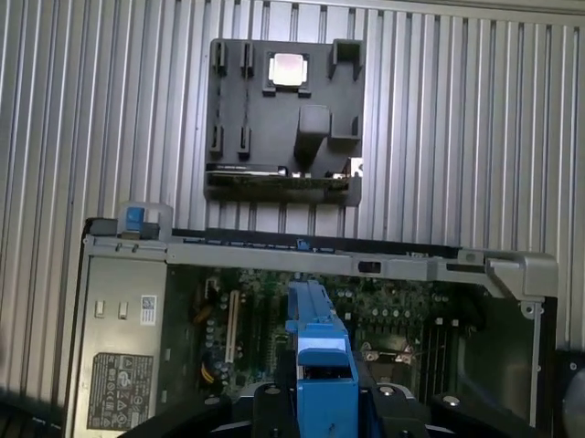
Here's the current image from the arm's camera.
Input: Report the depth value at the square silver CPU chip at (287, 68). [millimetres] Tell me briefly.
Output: The camera sees the square silver CPU chip at (287, 68) at a depth of 460 mm.
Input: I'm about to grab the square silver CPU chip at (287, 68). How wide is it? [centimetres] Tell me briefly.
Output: The width across the square silver CPU chip at (287, 68) works out to 4.8 cm.
